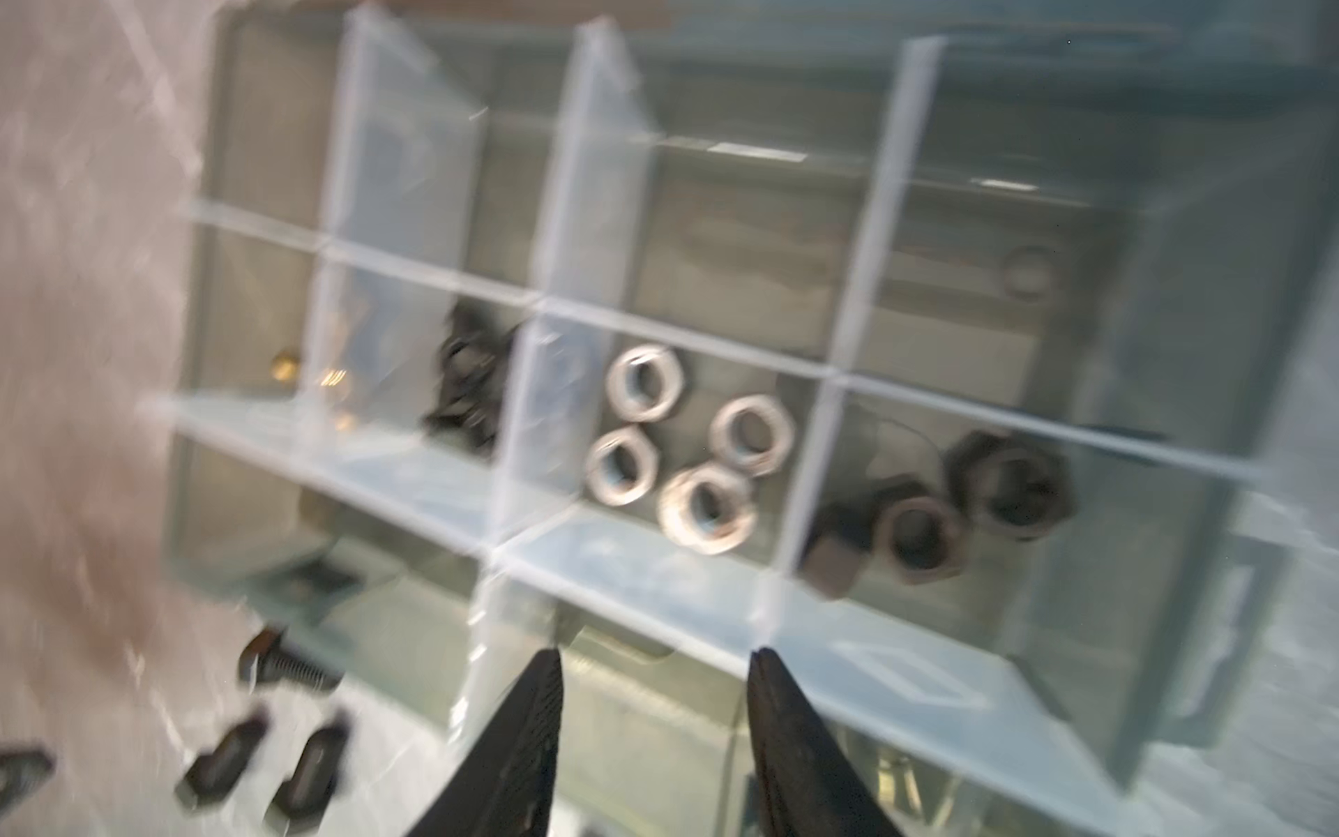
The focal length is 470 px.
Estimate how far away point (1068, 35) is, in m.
0.094
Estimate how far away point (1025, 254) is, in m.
0.133
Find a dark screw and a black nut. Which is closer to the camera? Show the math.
Dark screw: at (267, 664), depth: about 21.2 cm
Black nut: at (1011, 489), depth: about 13.0 cm
Comparison: 13.0 < 21.2
Answer: black nut
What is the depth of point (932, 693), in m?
0.111
